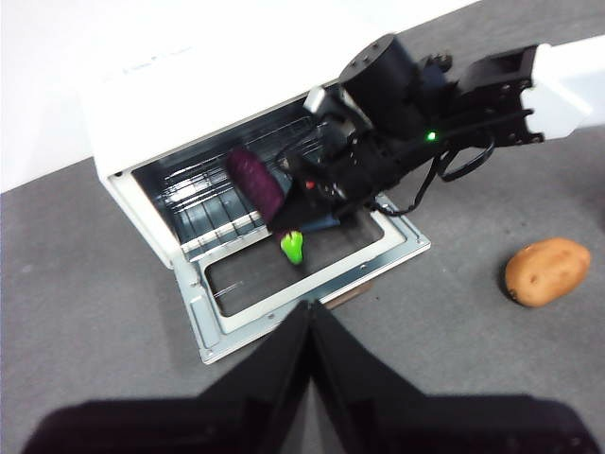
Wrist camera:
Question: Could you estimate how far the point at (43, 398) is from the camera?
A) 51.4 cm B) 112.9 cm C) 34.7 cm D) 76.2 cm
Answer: A

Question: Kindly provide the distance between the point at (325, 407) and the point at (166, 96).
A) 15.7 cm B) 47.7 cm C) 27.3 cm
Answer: B

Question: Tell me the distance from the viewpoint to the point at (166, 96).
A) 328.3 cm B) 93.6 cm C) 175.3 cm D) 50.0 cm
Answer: D

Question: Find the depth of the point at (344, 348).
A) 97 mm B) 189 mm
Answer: A

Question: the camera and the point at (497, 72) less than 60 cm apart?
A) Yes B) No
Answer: A

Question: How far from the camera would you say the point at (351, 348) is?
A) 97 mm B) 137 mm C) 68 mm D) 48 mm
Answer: A

